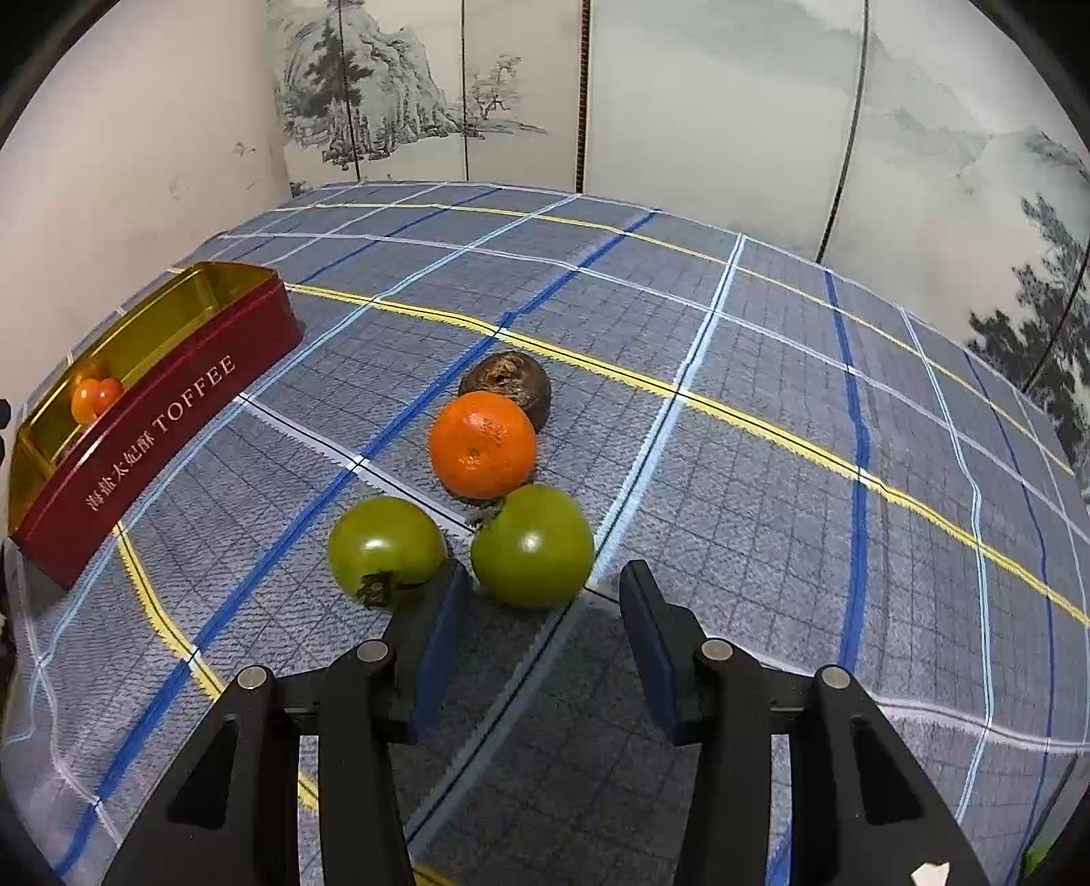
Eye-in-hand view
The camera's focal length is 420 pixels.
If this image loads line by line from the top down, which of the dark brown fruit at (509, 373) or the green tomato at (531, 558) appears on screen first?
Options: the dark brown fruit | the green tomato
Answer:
the dark brown fruit
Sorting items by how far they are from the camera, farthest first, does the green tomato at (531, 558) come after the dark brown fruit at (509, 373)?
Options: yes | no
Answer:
yes
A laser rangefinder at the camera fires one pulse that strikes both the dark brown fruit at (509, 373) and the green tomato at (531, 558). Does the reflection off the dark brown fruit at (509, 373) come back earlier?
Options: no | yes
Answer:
no
